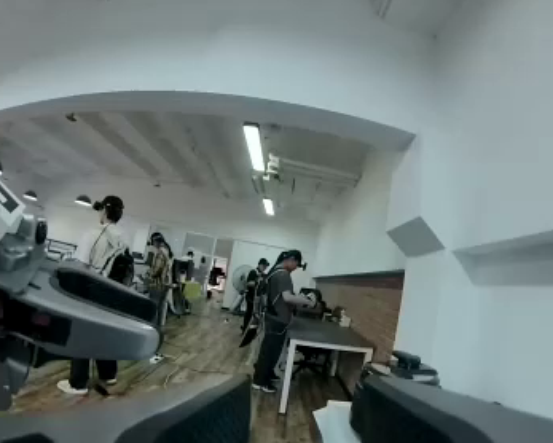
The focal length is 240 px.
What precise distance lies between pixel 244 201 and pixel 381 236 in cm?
343.6

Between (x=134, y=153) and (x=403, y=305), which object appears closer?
(x=403, y=305)

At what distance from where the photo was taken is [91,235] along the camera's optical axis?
166.7 cm

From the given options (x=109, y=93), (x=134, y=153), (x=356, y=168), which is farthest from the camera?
(x=134, y=153)

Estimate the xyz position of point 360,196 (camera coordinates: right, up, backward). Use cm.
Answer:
(103.7, 32.5, -288.9)

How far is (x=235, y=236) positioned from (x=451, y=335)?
4.312 metres

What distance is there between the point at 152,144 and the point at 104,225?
2.649m

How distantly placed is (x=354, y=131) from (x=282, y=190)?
2.982m

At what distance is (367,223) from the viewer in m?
2.442

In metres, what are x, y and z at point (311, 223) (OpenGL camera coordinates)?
(0.710, -0.040, -4.892)

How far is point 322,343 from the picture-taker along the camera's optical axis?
1.885m

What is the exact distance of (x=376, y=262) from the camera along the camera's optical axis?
198.1cm

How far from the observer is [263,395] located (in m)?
2.057

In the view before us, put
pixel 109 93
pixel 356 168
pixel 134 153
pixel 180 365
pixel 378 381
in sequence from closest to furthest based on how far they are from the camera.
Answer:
pixel 378 381 < pixel 109 93 < pixel 180 365 < pixel 356 168 < pixel 134 153

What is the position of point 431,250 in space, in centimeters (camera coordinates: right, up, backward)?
(78.6, -13.2, -107.4)

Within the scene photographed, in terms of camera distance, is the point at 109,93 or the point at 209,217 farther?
the point at 209,217

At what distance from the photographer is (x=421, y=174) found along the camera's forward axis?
1.075 meters

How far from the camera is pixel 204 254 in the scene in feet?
15.652

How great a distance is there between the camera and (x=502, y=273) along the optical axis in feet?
2.437

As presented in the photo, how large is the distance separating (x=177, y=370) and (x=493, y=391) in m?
2.776

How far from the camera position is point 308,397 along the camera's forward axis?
2115 millimetres

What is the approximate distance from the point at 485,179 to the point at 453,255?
1.250ft

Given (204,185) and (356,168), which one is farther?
(204,185)
